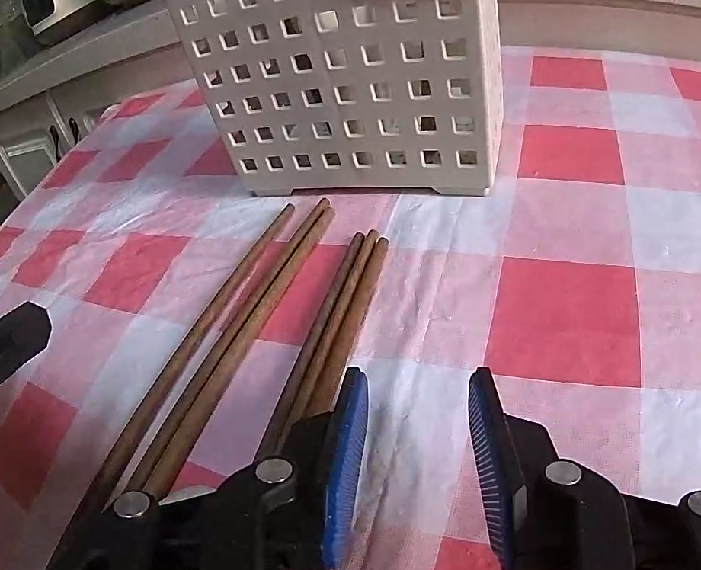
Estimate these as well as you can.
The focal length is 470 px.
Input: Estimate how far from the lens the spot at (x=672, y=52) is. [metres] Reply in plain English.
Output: The z-distance from the camera to the spot at (x=672, y=52) is 0.286 m.
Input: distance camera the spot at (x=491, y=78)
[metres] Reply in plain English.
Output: From the viewpoint of this photo, the spot at (x=491, y=78) is 0.187 m away.
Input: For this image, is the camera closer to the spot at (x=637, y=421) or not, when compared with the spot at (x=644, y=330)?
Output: yes
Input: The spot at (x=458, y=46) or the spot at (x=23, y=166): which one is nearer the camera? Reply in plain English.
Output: Measured from the camera, the closer of the spot at (x=458, y=46) and the spot at (x=23, y=166) is the spot at (x=458, y=46).
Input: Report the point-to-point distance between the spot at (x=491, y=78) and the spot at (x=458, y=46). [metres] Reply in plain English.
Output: The distance of the spot at (x=491, y=78) from the spot at (x=458, y=46) is about 0.029 m.
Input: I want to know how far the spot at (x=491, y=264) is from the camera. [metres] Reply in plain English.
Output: Relative to the camera, the spot at (x=491, y=264) sits at a depth of 0.190 m.
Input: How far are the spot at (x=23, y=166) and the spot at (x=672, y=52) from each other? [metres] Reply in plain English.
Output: The actual distance between the spot at (x=23, y=166) and the spot at (x=672, y=52) is close to 1.067 m.
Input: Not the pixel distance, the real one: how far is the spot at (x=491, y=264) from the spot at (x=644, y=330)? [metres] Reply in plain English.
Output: A string stretched from the spot at (x=491, y=264) to the spot at (x=644, y=330) would measure 0.069 m.
